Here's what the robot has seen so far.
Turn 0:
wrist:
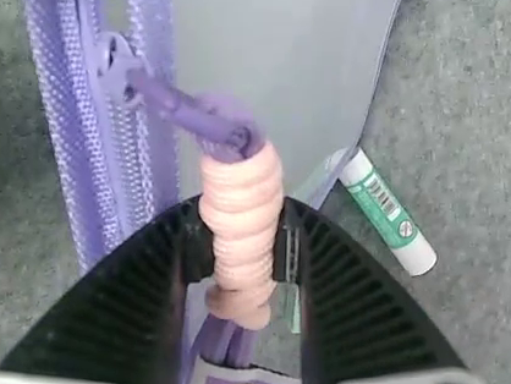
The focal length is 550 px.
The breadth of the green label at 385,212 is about 1.9 centimetres.
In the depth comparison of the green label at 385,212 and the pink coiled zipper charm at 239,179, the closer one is the pink coiled zipper charm.
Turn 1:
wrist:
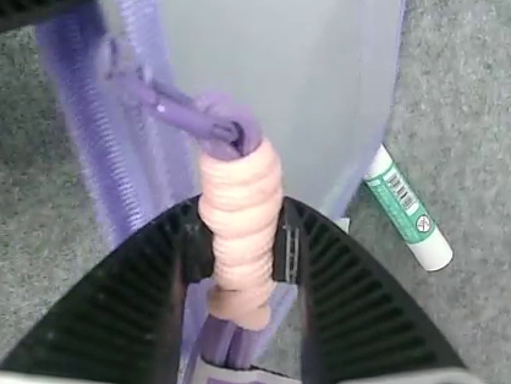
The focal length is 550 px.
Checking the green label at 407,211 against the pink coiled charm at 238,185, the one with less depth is the pink coiled charm.
